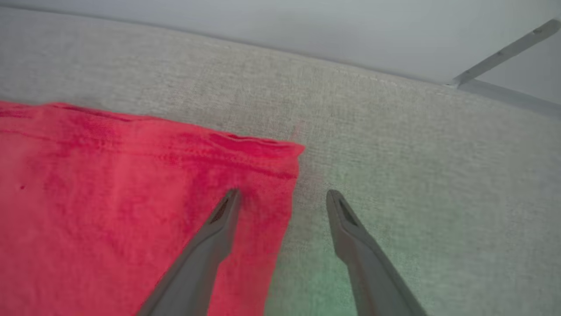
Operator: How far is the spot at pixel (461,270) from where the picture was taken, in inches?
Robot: Approximately 4.8 in.
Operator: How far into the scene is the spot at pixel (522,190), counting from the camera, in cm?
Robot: Roughly 14.3 cm.
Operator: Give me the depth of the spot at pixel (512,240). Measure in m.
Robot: About 0.133 m from the camera.
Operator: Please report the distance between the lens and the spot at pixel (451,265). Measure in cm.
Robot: Roughly 12.3 cm.
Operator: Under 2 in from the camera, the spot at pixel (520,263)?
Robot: no
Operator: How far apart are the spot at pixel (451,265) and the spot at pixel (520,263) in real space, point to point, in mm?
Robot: That's roughly 60 mm.
